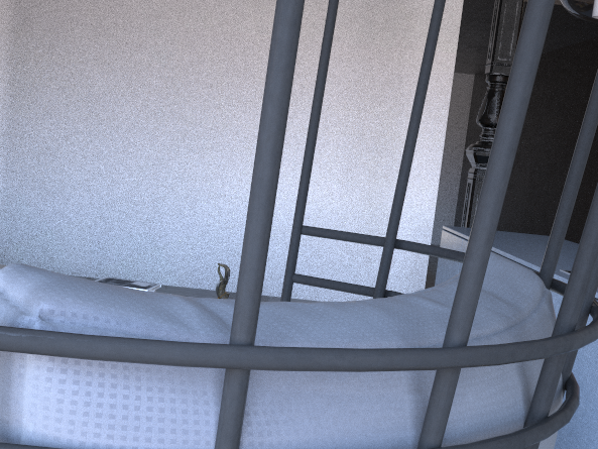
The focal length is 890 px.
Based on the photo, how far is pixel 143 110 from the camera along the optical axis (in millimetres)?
6892

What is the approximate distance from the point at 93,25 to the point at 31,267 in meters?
6.71

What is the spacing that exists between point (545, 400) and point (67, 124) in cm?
666

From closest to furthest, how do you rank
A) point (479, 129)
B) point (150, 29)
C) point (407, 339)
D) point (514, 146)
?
1. point (514, 146)
2. point (407, 339)
3. point (150, 29)
4. point (479, 129)

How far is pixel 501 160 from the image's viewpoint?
1.46 feet

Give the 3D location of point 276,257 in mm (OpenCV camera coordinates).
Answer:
(-177, 263, 7044)

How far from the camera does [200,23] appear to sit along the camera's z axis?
22.5 ft

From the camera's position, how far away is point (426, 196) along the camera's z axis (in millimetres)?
7059

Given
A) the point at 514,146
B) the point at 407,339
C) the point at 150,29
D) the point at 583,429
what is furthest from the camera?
the point at 150,29

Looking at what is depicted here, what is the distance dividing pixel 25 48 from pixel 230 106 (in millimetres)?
1632

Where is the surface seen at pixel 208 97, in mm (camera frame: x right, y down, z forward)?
(-701, -974, 6909)

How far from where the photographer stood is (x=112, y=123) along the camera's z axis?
6.88 m

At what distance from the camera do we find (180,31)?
6853mm

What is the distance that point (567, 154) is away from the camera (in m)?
8.77

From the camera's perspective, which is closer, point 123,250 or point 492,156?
point 492,156

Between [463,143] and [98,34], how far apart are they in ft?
23.7

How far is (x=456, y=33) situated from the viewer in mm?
6958

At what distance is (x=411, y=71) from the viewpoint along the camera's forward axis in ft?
22.9

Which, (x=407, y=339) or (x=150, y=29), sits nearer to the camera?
(x=407, y=339)

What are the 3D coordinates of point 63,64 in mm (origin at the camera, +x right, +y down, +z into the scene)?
(-1813, -1233, 6829)

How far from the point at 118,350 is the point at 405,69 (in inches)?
266

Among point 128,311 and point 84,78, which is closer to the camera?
point 128,311

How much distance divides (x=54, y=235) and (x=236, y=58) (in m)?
1.98
